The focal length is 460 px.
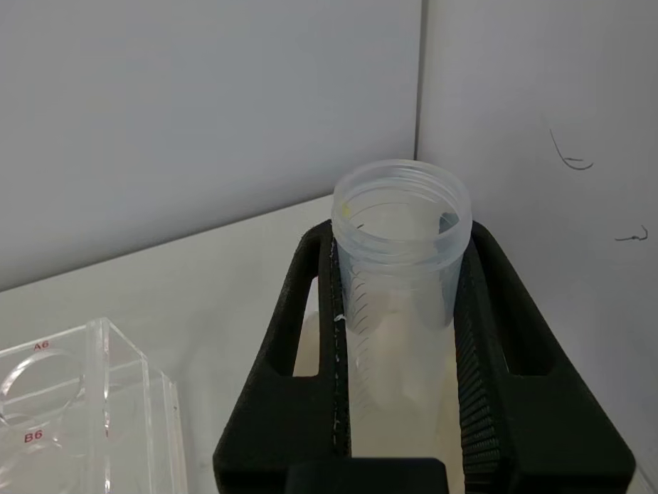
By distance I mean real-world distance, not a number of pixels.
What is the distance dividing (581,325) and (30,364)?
0.238 m

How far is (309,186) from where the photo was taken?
1.082 ft

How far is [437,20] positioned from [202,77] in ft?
0.424

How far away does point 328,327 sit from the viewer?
9.6 cm

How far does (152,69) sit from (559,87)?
0.626 feet

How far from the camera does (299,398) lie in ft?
0.259

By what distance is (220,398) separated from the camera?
9.42 inches

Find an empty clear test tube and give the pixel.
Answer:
(397, 277)

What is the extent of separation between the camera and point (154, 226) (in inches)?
12.34

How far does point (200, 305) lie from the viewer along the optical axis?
0.275 meters

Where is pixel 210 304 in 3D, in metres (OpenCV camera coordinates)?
(-0.069, 0.034, 0.275)

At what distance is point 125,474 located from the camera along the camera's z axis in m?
0.210

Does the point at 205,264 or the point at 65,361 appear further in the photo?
the point at 205,264

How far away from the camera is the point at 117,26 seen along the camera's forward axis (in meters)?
0.220

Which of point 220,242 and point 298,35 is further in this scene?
point 220,242

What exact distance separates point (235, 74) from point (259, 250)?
0.105 metres

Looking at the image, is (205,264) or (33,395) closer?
(33,395)

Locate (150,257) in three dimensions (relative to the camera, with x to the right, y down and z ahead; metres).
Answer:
(-0.114, 0.007, 0.304)
